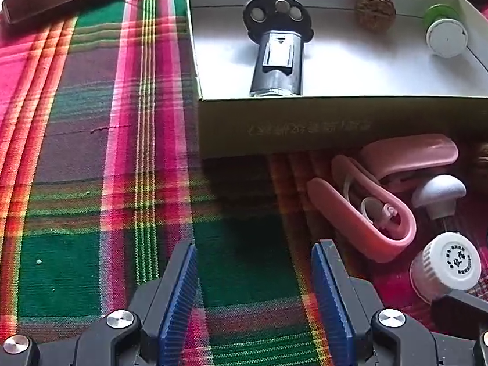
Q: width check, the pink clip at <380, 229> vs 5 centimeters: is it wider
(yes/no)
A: No.
